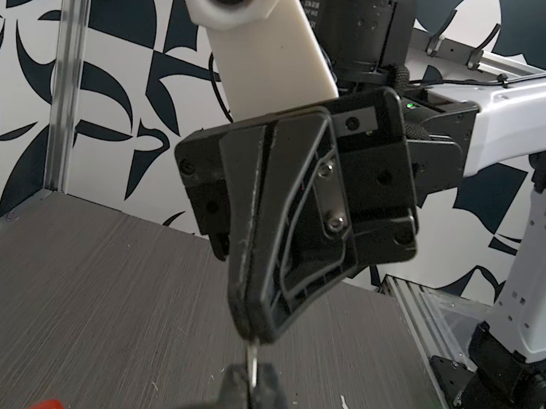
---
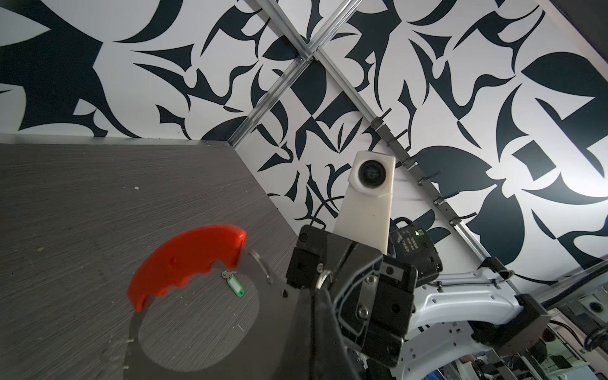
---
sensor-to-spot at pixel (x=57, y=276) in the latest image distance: 27.4 centimetres
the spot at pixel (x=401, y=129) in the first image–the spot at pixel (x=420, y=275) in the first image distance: 78.7 centimetres
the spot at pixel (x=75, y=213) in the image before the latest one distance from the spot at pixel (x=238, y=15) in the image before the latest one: 68.1 centimetres
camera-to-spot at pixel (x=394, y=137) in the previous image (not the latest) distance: 16.2 centimetres
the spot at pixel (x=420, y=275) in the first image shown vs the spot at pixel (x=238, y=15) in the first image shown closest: The spot at pixel (x=238, y=15) in the first image shown
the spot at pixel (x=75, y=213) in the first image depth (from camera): 70.4 centimetres
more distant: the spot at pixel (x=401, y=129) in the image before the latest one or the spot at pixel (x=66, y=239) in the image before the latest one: The spot at pixel (x=66, y=239) in the image before the latest one
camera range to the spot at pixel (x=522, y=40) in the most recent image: 55.7 centimetres
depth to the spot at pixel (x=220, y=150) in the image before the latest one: 15.1 centimetres
